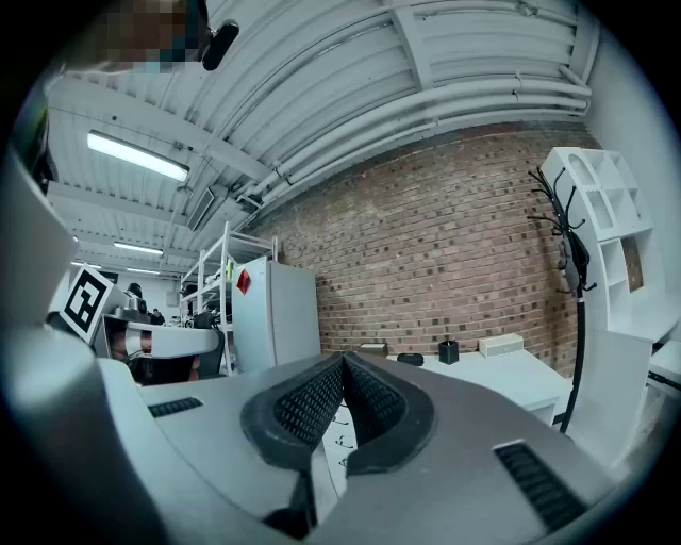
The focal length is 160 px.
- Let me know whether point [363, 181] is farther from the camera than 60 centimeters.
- yes
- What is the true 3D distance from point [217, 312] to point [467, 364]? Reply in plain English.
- It comes to 224.3 centimeters.
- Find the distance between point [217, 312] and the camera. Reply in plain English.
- Point [217, 312] sits about 148.9 centimeters away.
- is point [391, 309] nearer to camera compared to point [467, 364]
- no
